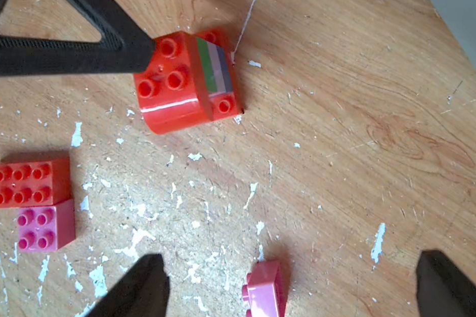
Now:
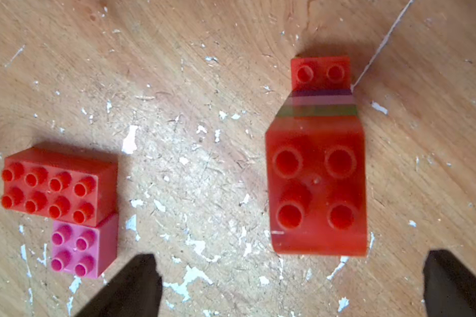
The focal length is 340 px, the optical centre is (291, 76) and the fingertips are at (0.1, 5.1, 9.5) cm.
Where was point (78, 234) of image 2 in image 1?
[39, 213]
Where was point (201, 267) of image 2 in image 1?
[145, 227]
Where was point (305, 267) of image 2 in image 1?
[226, 204]
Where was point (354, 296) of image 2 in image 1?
[267, 217]
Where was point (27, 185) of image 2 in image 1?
out of view
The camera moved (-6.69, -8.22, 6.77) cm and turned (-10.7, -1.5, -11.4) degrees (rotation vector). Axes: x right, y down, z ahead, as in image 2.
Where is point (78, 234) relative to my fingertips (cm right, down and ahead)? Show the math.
Match in image 1: (39, 213)
Lens distortion: small
Corrected for the turn = (39, 213) rotated by (10.7, 1.5, 11.4) degrees = (48, 95)
Disparity in y = 95 - 234 = -139 px
Pixels from centre = 95 - 76 = 19 px
Depth = (focal length * move down - pixels from centre * move ahead) / disparity = (340 * (-8.22) - 19 * 6.77) / (-139) = (-2794.8 - 128.63) / (-139) = -2923.43 / (-139) = 21.0 cm
Right of the camera ≈ -13.2 cm
Down from the camera ≈ 9.1 cm
From the fingertips = (right, down, depth) - fingertips = (-13.2, 9.1, 21.0) - (0.1, 5.1, 9.5) = (-13.3, 4.0, 11.5) cm
Would closing now pinch that exact spot? no
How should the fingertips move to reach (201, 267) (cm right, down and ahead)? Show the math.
Match in image 1: (145, 227)
Lens distortion: small
Corrected for the turn = (145, 227) rotated by (10.7, 1.5, 11.4) degrees = (144, 127)
Disparity in y = 127 - 267 = -140 px
Pixels from centre = 127 - 76 = 51 px
Depth = (focal length * move down - pixels from centre * move ahead) / disparity = (340 * (-8.22) - 51 * 6.77) / (-140) = (-2794.8 - 345.27) / (-140) = -3140.07 / (-140) = 22.4 cm
Right of the camera ≈ -5.9 cm
Down from the camera ≈ 11.7 cm
From the fingertips = (right, down, depth) - fingertips = (-5.9, 11.7, 22.4) - (0.1, 5.1, 9.5) = (-6.0, 6.6, 12.9) cm
Would closing now pinch that exact spot? no
